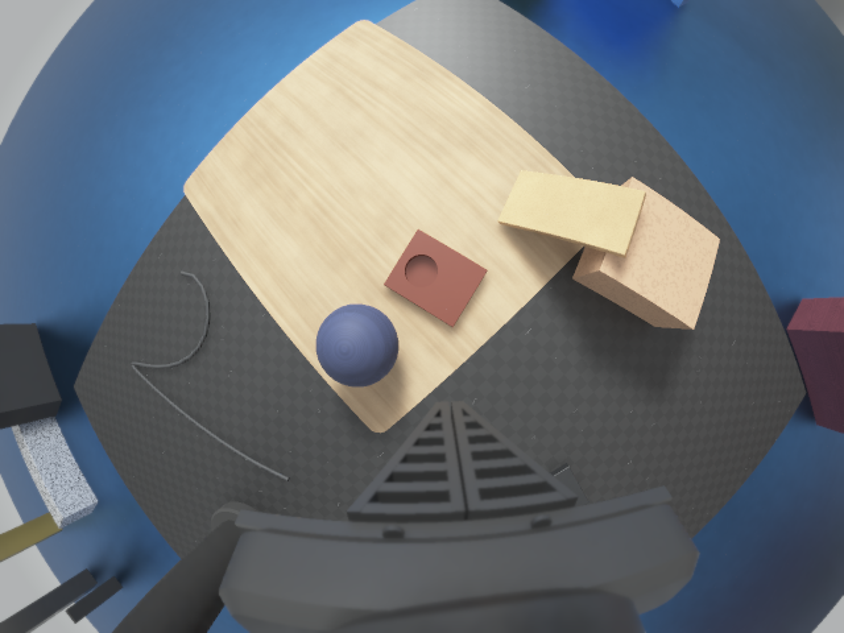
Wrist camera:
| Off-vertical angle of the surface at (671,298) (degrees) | 90 |
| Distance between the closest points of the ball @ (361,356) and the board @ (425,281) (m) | 0.024 |
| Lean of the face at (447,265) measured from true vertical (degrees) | 90 |
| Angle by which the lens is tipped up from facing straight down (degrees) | 5 |
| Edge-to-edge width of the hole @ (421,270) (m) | 0.029 |
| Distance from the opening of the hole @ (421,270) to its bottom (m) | 0.007 |
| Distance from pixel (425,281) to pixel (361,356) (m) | 0.094 |
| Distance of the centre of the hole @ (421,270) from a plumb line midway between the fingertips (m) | 0.080 |
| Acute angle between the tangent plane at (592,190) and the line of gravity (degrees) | 52 |
